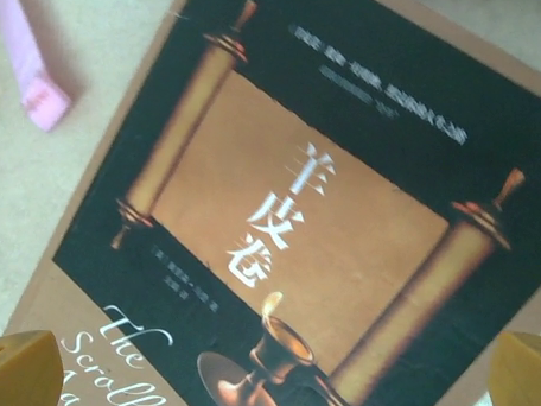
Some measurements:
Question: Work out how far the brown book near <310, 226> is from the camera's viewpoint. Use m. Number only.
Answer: 0.140

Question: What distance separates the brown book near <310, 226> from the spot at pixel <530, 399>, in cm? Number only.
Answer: 7.3

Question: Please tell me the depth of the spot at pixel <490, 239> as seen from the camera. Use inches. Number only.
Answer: 4.7

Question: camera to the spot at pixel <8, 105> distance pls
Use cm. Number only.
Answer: 20.4

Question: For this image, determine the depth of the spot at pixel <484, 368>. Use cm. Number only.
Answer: 12.3

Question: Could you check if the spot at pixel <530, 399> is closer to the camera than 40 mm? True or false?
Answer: false

